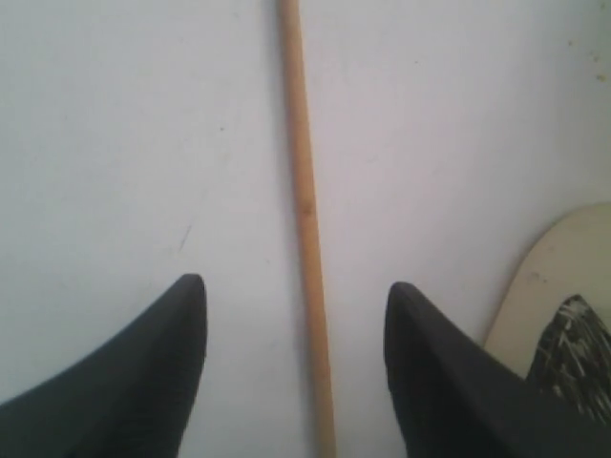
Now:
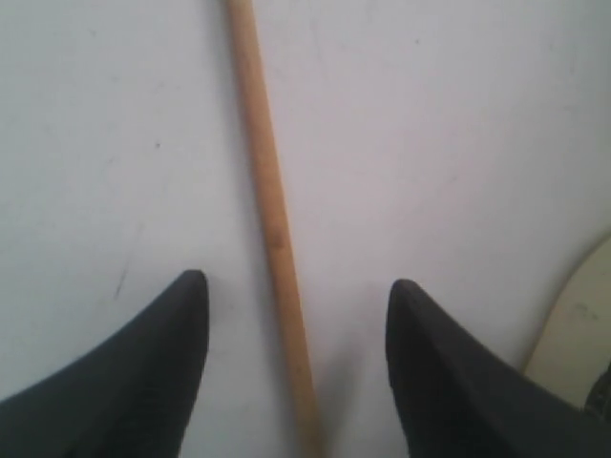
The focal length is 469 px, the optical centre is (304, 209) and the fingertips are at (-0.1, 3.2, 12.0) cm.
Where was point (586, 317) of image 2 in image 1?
[538, 282]
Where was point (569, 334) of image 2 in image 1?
[524, 298]
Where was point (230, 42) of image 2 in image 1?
[284, 54]
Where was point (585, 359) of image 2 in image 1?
[536, 315]
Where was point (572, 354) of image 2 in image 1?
[526, 313]
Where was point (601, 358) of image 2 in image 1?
[549, 313]
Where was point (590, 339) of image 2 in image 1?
[540, 299]
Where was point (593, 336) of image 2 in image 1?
[543, 297]
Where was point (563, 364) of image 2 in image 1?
[519, 323]
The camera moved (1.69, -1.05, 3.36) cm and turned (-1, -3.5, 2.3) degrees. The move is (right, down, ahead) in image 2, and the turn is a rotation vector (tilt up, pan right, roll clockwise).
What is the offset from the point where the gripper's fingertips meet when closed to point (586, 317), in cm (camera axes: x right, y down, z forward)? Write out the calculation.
Same point in image 1: (538, 282)
Lens distortion: small
Without the rotation = (538, 282) rotated by (1, 3.5, -2.3) degrees = (577, 266)
Disparity in y = 266 - 317 = -51 px
Pixels from centre = 266 - 209 = 57 px
Depth = (focal length * move down - pixels from centre * move ahead) / disparity = (469 * (-1.05) - 57 * 3.36) / (-51) = (-492.45 - 191.52) / (-51) = -683.97 / (-51) = 13.4 cm
Right of the camera: about 7.9 cm
Down from the camera: about 3.1 cm
From the fingertips = (right, down, depth) - fingertips = (7.9, 3.1, 13.4) - (-0.1, 3.2, 12.0) = (8.0, -0.1, 1.4) cm
Between the fingers? no
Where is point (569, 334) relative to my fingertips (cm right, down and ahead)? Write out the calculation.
Same point in image 1: (524, 298)
Lens distortion: small
Without the rotation = (524, 298) rotated by (1, 3.5, -2.3) degrees = (563, 282)
Disparity in y = 282 - 334 = -52 px
Pixels from centre = 282 - 209 = 73 px
Depth = (focal length * move down - pixels from centre * move ahead) / disparity = (469 * (-1.05) - 73 * 3.36) / (-52) = (-492.45 - 245.28) / (-52) = -737.73 / (-52) = 14.2 cm
Right of the camera = (x - centre x) * depth / focal length = (569 - 304) * 14.2 / 469 = 8.0 cm
Down from the camera = (y - centre y) * depth / focal length = (334 - 209) * 14.2 / 469 = 3.8 cm
From the fingertips = (right, down, depth) - fingertips = (8.0, 3.8, 14.2) - (-0.1, 3.2, 12.0) = (8.1, 0.6, 2.2) cm
Between the fingers? no
